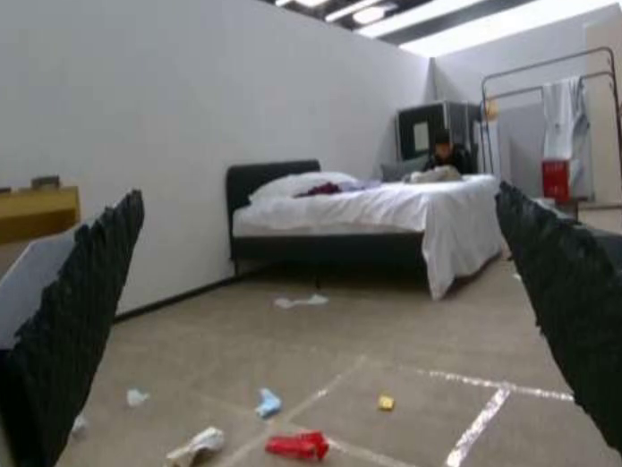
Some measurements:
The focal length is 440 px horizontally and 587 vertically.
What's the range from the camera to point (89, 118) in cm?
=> about 304 cm
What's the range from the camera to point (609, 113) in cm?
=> about 469 cm
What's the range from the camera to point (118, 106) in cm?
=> about 322 cm
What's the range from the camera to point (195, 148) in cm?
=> about 376 cm
